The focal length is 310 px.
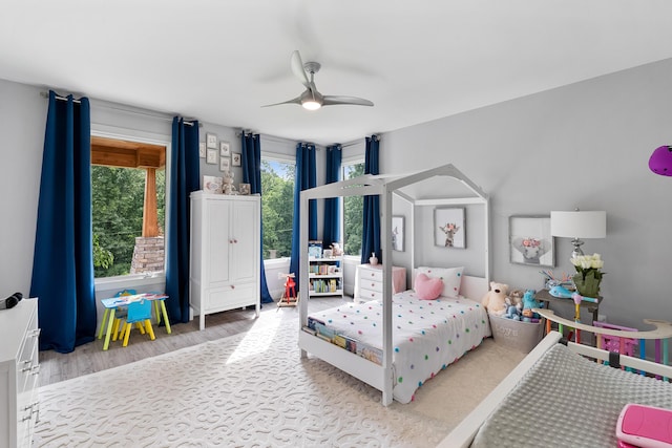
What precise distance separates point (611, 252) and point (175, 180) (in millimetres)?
4921

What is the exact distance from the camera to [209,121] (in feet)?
14.4

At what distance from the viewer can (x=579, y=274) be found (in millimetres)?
2637

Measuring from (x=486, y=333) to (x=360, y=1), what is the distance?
11.0 ft

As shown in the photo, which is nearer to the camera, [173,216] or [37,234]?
[37,234]

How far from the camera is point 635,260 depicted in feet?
9.04

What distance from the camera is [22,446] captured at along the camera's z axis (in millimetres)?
1553

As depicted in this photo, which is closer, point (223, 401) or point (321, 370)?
point (223, 401)

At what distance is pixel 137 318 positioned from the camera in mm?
3391

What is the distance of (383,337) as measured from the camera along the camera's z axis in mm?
2254

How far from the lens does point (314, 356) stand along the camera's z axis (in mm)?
3094

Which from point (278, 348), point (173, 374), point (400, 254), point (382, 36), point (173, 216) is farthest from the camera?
point (400, 254)

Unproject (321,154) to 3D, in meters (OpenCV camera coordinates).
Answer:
(-0.27, -1.32, 5.84)

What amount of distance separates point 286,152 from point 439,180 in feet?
8.73

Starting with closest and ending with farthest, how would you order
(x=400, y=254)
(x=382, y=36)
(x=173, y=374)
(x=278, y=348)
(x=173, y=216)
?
1. (x=382, y=36)
2. (x=173, y=374)
3. (x=278, y=348)
4. (x=173, y=216)
5. (x=400, y=254)

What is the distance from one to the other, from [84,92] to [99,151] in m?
0.87

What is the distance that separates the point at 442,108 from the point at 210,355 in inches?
153

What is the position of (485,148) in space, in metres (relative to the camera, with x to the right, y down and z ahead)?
(1.84, -0.93, 3.76)

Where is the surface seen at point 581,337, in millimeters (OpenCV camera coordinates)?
(2404, 1112, 3002)

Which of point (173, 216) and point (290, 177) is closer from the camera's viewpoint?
point (173, 216)

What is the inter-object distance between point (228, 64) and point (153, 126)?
1.85 m

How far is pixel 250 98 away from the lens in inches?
138

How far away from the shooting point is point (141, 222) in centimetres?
419
